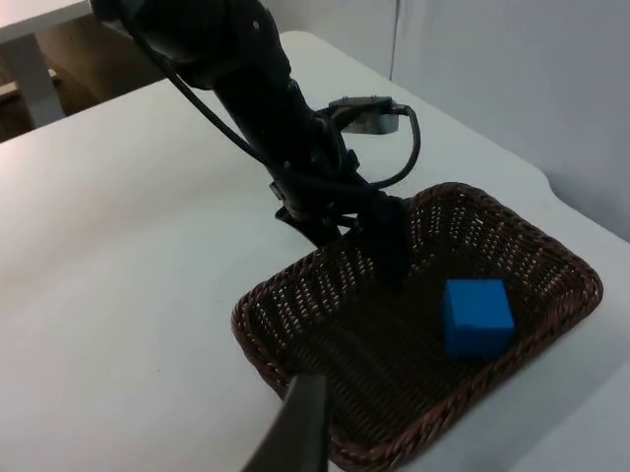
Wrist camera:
By my estimate, pixel x=142, y=391 is 53.1 cm from the camera.
The depth of the basket at x=295, y=295 is 54.3 cm.
The range from the camera to pixel x=534, y=452 is 49.4 cm.
The estimated depth of the block at x=477, y=316 from the camera is 50.5 cm.
Pixel x=361, y=212 appears at a camera distance of 48.0 cm.
The range from the camera to pixel x=45, y=257 is 64.0 cm.
